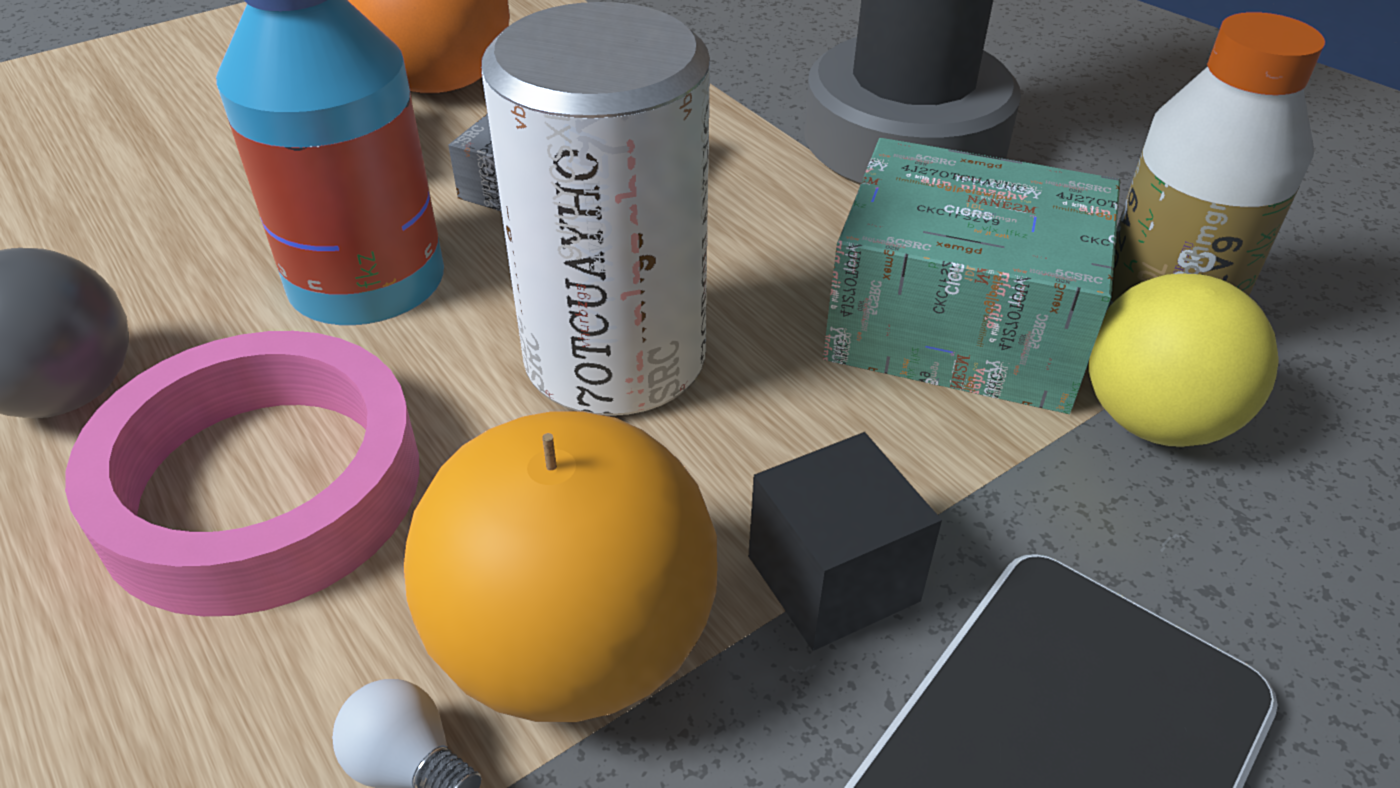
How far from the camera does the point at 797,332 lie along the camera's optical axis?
1.326 ft

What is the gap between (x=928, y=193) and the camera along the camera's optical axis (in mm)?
376

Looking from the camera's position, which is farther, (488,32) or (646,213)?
(488,32)

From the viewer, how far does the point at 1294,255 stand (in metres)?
0.442

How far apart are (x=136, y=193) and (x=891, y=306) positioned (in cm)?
33.4

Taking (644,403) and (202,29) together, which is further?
(202,29)

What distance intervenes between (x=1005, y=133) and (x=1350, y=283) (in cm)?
15.0

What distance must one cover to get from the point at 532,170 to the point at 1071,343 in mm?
183

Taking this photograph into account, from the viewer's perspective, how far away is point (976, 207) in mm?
370

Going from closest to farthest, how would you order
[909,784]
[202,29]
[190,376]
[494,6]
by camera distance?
[909,784]
[190,376]
[494,6]
[202,29]

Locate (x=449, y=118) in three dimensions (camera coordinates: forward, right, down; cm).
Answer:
(51.7, -12.1, -13.3)

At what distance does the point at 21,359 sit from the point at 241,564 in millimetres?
108

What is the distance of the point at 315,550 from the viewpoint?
307 mm

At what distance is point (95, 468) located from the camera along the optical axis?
1.048 ft

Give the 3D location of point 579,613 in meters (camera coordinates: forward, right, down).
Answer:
(0.240, -0.027, 0.049)

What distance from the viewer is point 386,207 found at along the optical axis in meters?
0.379

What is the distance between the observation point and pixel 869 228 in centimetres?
36.1

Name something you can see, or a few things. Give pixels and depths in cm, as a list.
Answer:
- block [841,538]: 28.5 cm
- ball [1184,360]: 32.6 cm
